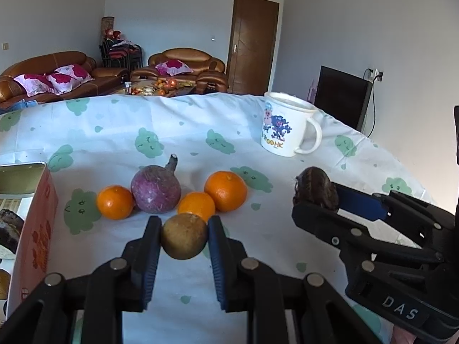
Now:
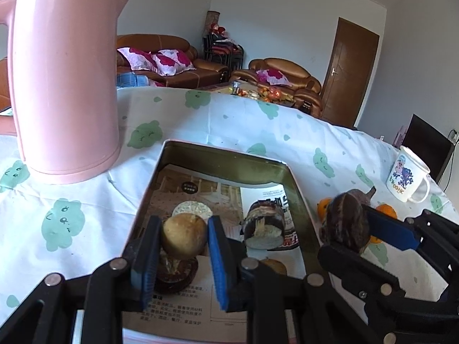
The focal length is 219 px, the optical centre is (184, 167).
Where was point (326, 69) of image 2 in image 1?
[228, 47]
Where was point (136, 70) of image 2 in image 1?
[32, 95]
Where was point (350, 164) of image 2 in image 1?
[195, 133]
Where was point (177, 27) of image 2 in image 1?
[72, 41]
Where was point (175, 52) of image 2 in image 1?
[71, 67]
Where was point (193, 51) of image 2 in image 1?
[91, 61]
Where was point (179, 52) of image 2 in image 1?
[75, 66]
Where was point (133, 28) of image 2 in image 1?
[29, 52]
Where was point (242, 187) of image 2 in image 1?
[23, 198]
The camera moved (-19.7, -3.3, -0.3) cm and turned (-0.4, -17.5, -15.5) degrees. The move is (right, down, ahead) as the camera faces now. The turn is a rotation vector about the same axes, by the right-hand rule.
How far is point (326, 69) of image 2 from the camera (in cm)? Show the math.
Same point in image 1: (228, 47)
Lens distortion: too large to triangulate
Depth by eye ≈ 313.8 cm
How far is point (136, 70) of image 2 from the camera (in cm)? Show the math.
Same point in image 1: (32, 95)
Lens distortion: too large to triangulate
Depth by eye ≈ 202.9 cm
